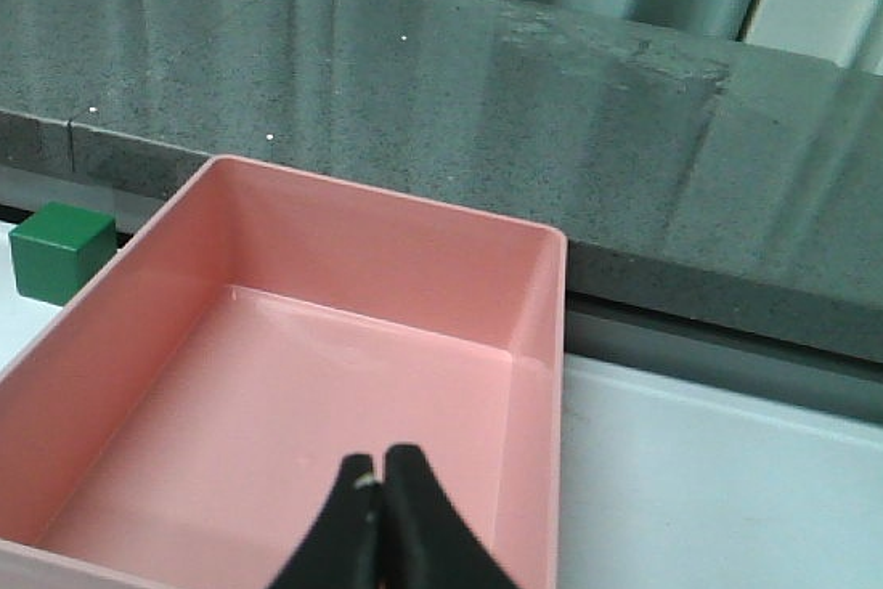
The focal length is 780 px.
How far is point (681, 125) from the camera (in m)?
0.718
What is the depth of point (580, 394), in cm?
53.2
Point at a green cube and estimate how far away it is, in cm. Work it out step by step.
Position in the image: (63, 244)
Opposite edges: (17, 288), (94, 212)
Size in pixels = √((94 - 17)² + (288 - 212)²) = 108 px
Actual size ≈ 7.2 cm
Distance = focal length · actual size / size in pixels = 780 · 7.2 / 108 = 52.0 cm
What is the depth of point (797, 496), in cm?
47.8
